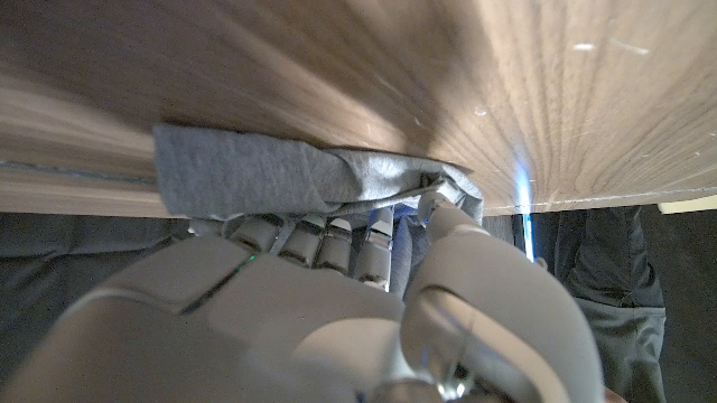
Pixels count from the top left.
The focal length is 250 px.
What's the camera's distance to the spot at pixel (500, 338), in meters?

It's roughly 0.047 meters from the lens.

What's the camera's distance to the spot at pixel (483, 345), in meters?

It's roughly 0.047 meters from the lens.

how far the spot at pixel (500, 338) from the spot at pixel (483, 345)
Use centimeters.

Close to 0.3 centimeters.

